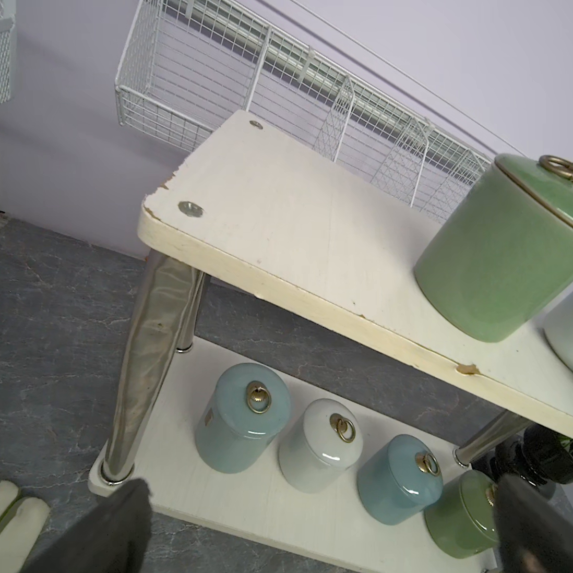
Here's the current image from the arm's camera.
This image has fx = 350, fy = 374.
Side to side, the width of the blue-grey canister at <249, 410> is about 7 centimeters.
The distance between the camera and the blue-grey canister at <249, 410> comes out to 34 centimeters.
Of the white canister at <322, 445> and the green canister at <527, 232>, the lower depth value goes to the green canister.
